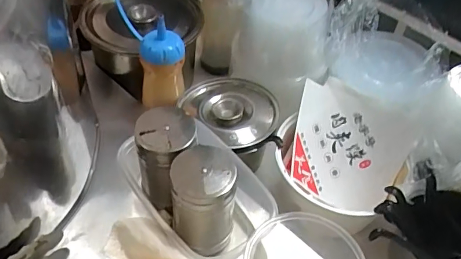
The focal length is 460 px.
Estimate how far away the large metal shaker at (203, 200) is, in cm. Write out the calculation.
Edges: (204, 144), (204, 256)
Real span ≈ 11.3 cm
Span in the image = 256 − 144 = 112 px
Depth = focal length × real span ÷ span in the image = 460 × 11.3 ÷ 112 = 46.4 cm
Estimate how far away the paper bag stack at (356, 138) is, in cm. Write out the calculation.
Edges: (303, 90), (414, 145)
Real span ≈ 15.8 cm
Span in the image = √((414 − 303)² + (145 − 90)²) = 124 px
Depth = focal length × real span ÷ span in the image = 460 × 15.8 ÷ 124 = 58.6 cm
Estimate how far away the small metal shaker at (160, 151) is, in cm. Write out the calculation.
Edges: (155, 107), (171, 206)
Real span ≈ 10.9 cm
Span in the image = √((171 − 155)² + (206 − 107)²) = 100 px
Depth = focal length × real span ÷ span in the image = 460 × 10.9 ÷ 100 = 50.1 cm
